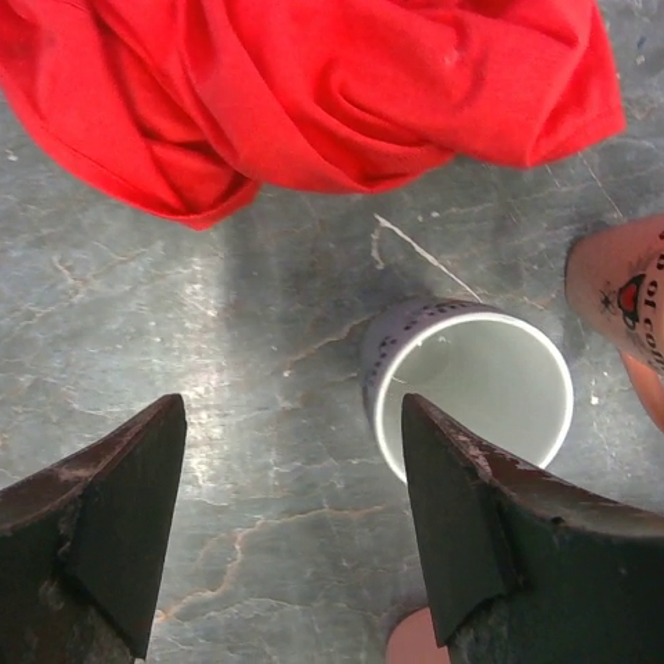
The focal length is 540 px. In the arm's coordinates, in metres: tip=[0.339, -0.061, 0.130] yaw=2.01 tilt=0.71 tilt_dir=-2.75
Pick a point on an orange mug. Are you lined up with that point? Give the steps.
Orange mug: pixel (663, 303)
Where the gripper would land if lowered vertically: (283, 329)
Error right in the image ≈ 0.127 m
Error up in the image ≈ 0.022 m
Image right, in the arm's axes = (cos(yaw), sin(yaw)) = (cos(2.01), sin(2.01)) = (-0.425, 0.905)
Image up, in the arm's axes = (-sin(yaw), cos(yaw)) = (-0.905, -0.425)
Move = error right × image right + error up × image up = 0.127 × (-0.425, 0.905) + 0.022 × (-0.905, -0.425) = (-0.074, 0.106) m
Target = tip + move = (0.339, -0.061) + (-0.074, 0.106) = (0.265, 0.045) m
Distance to move = √((-0.074)² + 0.106²) = 0.129 m
Lined up (within 0.02 m)? 0.129 ≥ 0.02, so no
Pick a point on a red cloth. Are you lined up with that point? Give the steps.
Red cloth: pixel (305, 83)
Where the gripper would land if lowered vertically: (283, 329)
Error right in the image ≈ 0.009 m
Error up in the image ≈ 0.101 m
Image right, in the arm's axes = (cos(yaw), sin(yaw)) = (cos(2.01), sin(2.01)) = (-0.425, 0.905)
Image up, in the arm's axes = (-sin(yaw), cos(yaw)) = (-0.905, -0.425)
Move = error right × image right + error up × image up = 0.009 × (-0.425, 0.905) + 0.101 × (-0.905, -0.425) = (-0.095, -0.035) m
Target = tip + move = (0.339, -0.061) + (-0.095, -0.035) = (0.244, -0.096) m
Distance to move = √((-0.095)² + (-0.035)²) = 0.101 m
Lined up (within 0.02 m)? 0.101 ≥ 0.02, so no
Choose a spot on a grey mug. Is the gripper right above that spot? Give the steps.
Grey mug: pixel (471, 388)
Where the gripper would land if lowered vertically: (283, 329)
Error right in the image ≈ 0.084 m
Error up in the image ≈ -0.023 m
Image right, in the arm's axes = (cos(yaw), sin(yaw)) = (cos(2.01), sin(2.01)) = (-0.425, 0.905)
Image up, in the arm's axes = (-sin(yaw), cos(yaw)) = (-0.905, -0.425)
Move = error right × image right + error up × image up = 0.084 × (-0.425, 0.905) + (-0.023) × (-0.905, -0.425) = (-0.015, 0.086) m
Target = tip + move = (0.339, -0.061) + (-0.015, 0.086) = (0.324, 0.025) m
Distance to move = √((-0.015)² + 0.086²) = 0.087 m
Lined up (within 0.02 m)? 0.087 ≥ 0.02, so no
